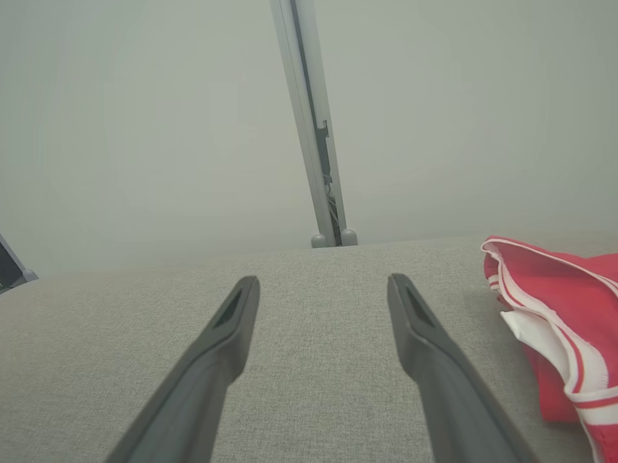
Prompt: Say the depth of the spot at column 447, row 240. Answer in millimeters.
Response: 422 mm

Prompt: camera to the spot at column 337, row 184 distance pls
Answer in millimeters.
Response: 751 mm

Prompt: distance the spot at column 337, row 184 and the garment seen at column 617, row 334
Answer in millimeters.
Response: 612 mm

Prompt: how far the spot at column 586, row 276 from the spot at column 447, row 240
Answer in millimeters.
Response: 201 mm

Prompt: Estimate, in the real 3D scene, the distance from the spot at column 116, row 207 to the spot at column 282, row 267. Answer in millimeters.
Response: 631 mm

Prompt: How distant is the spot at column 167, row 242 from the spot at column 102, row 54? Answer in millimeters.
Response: 439 mm

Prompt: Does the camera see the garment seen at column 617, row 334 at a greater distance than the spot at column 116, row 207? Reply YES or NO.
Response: NO

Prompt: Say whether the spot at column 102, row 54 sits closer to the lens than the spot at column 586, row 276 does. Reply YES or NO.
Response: NO

